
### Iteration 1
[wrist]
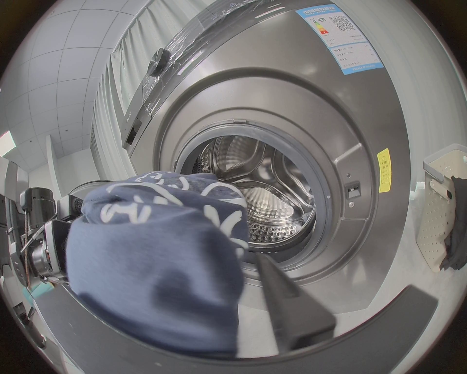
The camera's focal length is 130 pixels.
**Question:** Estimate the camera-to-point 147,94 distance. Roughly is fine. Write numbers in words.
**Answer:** Nineteen centimetres

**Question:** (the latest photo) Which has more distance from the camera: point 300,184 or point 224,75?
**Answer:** Point 300,184


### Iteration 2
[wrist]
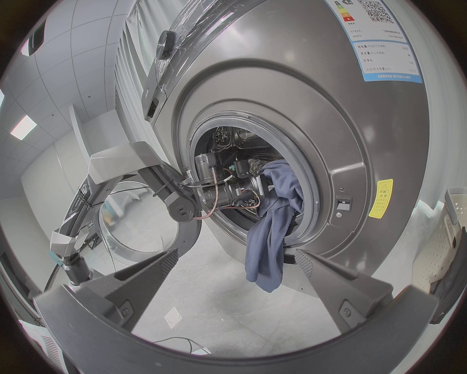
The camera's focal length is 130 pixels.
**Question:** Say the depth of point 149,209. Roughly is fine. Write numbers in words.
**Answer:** Thirty-seven centimetres

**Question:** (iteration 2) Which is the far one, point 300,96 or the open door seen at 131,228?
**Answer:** The open door seen at 131,228

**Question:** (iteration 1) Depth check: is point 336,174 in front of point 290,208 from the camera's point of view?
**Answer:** Yep

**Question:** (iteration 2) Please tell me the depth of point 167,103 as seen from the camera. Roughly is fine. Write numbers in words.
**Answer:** Twenty-four centimetres

